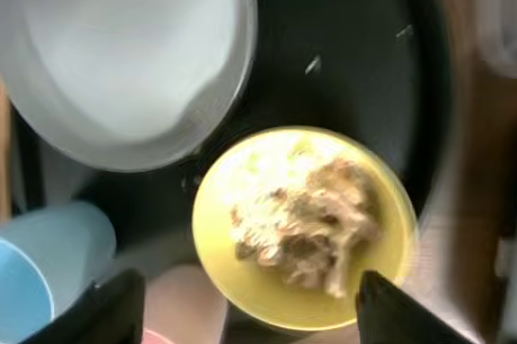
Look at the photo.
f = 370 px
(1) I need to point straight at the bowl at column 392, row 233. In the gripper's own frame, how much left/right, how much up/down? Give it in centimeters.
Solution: It's 7.9 centimeters to the right and 5.2 centimeters down.
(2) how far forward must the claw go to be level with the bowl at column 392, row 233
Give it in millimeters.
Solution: I'd say 93 millimeters.
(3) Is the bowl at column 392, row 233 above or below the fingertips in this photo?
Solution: In the photo, the bowl at column 392, row 233 is above the fingertips.
